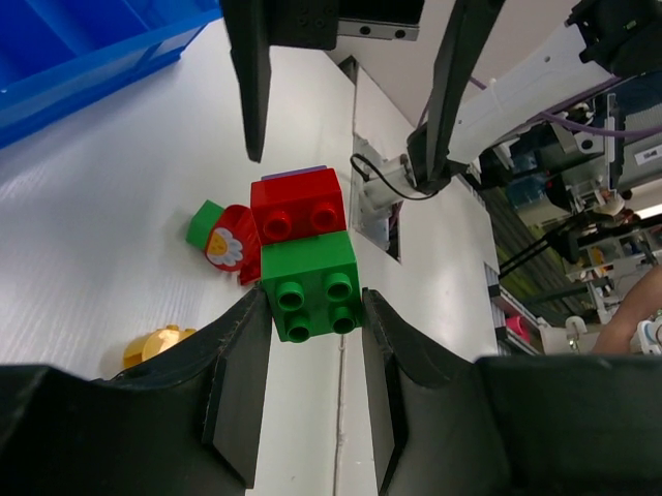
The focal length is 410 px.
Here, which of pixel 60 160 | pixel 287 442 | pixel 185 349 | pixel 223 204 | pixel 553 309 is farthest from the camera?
pixel 553 309

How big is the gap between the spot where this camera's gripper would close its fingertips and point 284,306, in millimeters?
18

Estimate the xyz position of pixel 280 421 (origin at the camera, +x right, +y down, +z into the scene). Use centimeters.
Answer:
(-5.2, 16.8, 39.2)

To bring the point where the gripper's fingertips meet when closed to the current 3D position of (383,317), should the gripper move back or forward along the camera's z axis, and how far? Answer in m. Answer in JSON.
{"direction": "back", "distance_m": 0.038}

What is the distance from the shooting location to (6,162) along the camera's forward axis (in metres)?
0.285

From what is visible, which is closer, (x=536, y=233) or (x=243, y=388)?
(x=243, y=388)

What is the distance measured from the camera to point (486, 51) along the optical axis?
75.8 cm

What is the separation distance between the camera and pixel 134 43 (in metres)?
0.301

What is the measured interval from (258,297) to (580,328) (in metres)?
1.184

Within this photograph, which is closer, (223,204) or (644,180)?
(223,204)

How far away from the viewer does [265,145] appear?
1.682 feet

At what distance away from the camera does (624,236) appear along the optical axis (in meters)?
4.102

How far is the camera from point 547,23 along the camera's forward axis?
71.1cm

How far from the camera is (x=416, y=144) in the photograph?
0.575 m

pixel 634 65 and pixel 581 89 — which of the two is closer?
pixel 634 65

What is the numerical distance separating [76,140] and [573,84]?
1.598ft

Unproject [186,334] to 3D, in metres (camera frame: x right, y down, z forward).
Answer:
(-0.116, 0.067, 0.315)

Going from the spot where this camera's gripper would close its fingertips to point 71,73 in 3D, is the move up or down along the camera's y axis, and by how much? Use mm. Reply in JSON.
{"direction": "up", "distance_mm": 130}

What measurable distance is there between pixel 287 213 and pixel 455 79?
0.108 meters

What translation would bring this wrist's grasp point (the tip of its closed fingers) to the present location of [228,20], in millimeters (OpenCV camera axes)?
(-41, -120, 30)

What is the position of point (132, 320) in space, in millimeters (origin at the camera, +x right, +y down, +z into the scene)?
(-158, 57, 316)

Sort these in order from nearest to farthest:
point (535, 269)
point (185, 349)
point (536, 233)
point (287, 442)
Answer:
point (185, 349) < point (287, 442) < point (535, 269) < point (536, 233)

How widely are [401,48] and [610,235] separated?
443.4 centimetres

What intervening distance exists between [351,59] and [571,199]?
170.69 inches

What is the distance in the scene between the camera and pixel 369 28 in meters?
0.228

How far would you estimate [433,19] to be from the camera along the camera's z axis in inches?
28.30

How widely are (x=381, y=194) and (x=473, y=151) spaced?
151 millimetres
